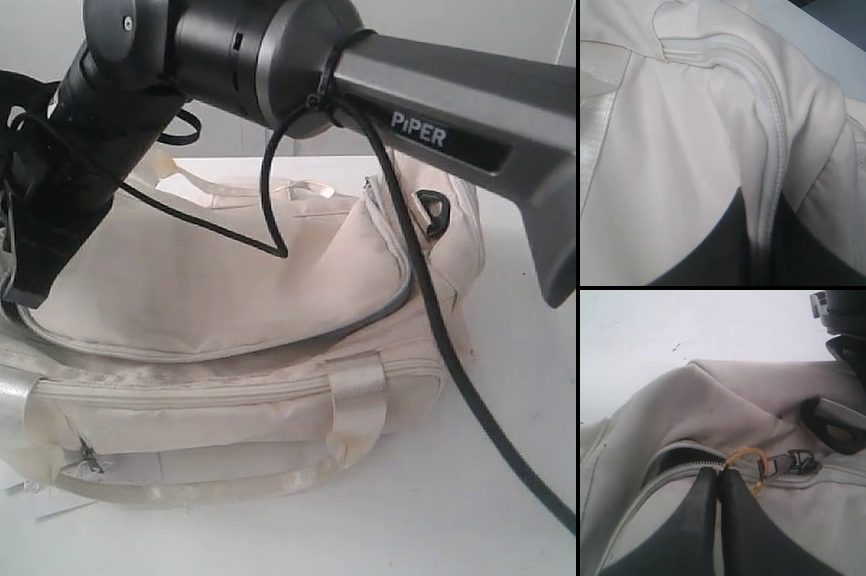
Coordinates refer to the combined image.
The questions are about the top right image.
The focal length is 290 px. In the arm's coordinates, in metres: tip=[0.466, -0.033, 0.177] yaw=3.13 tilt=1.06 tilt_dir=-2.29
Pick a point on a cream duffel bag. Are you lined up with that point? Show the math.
Cream duffel bag: at (684, 149)
Spot straight below the gripper: (629, 220)
Error right in the picture ≈ 0.031 m
Error up in the picture ≈ 0.051 m
Picture right, in the arm's axes = (cos(yaw), sin(yaw)) = (cos(3.13), sin(3.13)) = (-1.000, 0.012)
Picture up, in the arm's axes = (-sin(yaw), cos(yaw)) = (-0.012, -1.000)
Move = error right × picture right + error up × picture up = 0.031 × (-1.000, 0.012) + 0.051 × (-0.012, -1.000) = (-0.032, -0.051) m
New position = tip + move = (0.466, -0.033) + (-0.032, -0.051) = (0.434, -0.084) m
Length of the move = √((-0.032)² + (-0.051)²) = 0.060 m
Lined up (within 0.02 m)? 0.060 ≥ 0.02, so no
